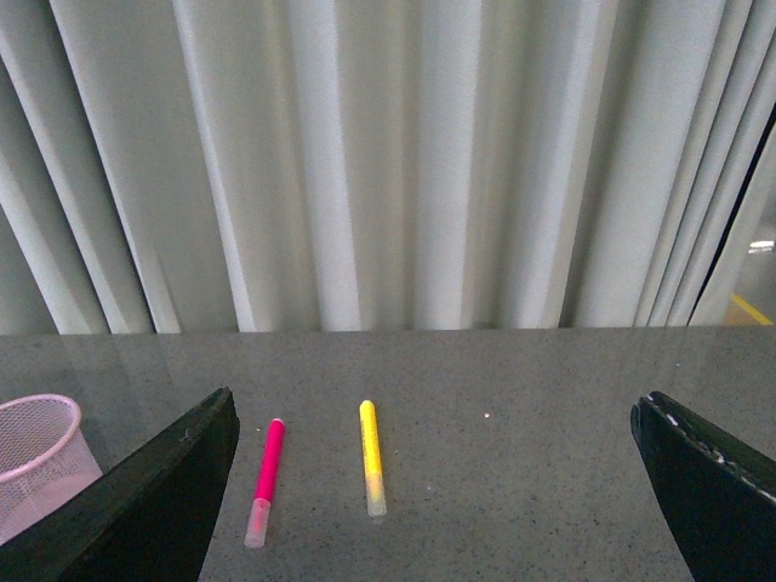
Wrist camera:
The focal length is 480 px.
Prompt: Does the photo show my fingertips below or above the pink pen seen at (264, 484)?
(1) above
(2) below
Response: 1

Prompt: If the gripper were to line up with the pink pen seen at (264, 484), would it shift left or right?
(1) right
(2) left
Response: 2

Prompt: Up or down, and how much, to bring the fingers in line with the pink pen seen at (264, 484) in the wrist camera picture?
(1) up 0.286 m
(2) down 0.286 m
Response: 2

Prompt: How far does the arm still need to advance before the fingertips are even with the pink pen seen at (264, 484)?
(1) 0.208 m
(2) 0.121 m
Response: 1

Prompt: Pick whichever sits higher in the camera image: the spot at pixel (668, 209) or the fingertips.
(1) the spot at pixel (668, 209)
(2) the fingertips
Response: 1

